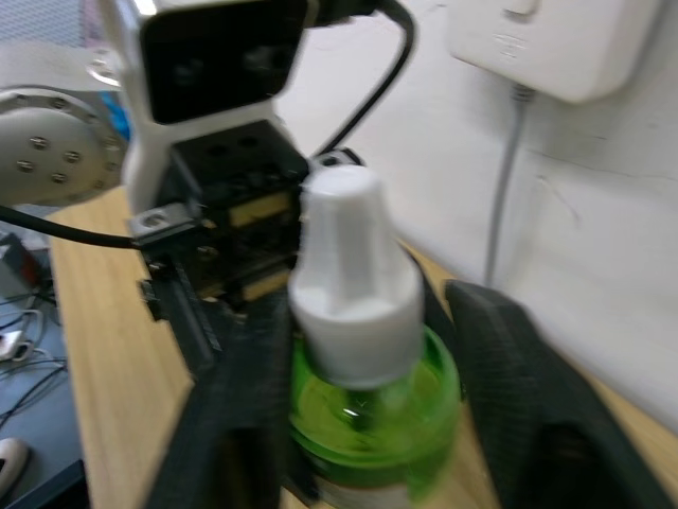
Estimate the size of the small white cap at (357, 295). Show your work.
True size ≈ 4.4 cm
Edges: (314, 174), (389, 382)
Size in pixels = √((389 - 314)² + (382 - 174)²) = 221 px
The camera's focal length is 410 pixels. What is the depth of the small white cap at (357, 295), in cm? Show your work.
Distance = focal length × true size / size in pixels = 410 × 4.4 / 221 = 8.2 cm
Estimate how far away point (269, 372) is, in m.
0.06
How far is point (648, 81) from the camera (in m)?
0.17
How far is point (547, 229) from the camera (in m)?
0.24
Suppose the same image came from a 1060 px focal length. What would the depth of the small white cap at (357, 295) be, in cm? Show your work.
Distance = focal length × true size / size in pixels = 1060 × 4.4 / 221 = 21.1 cm
